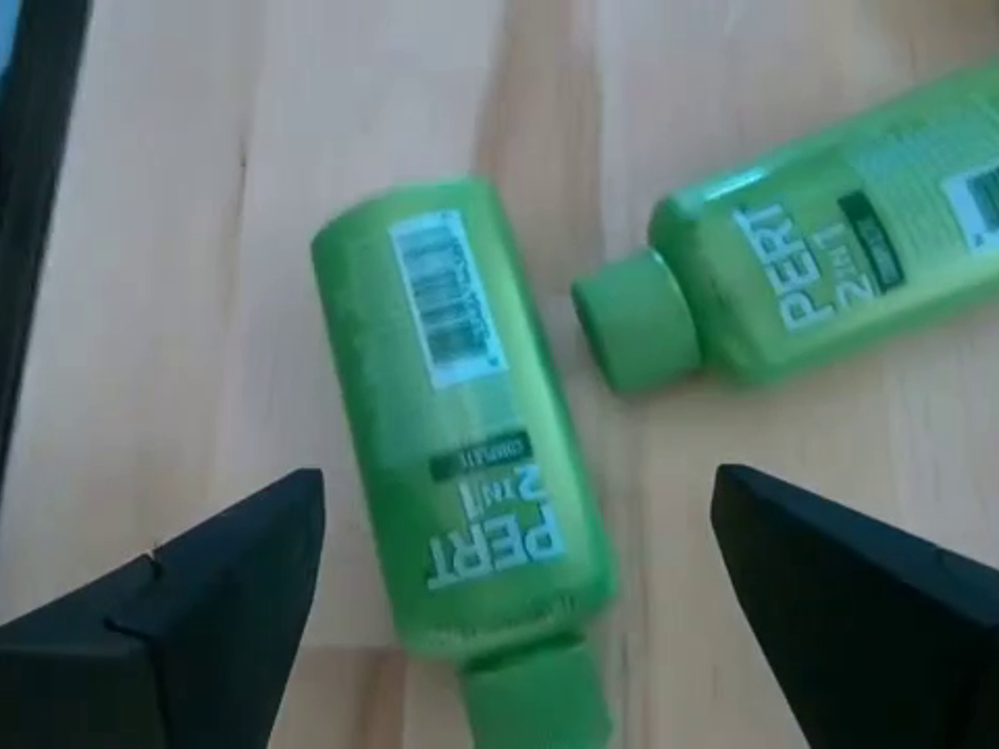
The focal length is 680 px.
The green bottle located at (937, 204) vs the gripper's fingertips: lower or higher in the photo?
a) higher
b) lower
a) higher
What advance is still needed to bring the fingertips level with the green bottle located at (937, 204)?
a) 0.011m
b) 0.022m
a) 0.011m
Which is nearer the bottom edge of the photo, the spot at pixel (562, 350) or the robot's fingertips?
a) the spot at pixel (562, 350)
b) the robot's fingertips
b) the robot's fingertips
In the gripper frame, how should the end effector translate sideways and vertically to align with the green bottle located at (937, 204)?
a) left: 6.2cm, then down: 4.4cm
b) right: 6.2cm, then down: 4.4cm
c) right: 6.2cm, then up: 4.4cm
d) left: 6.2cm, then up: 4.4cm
c) right: 6.2cm, then up: 4.4cm
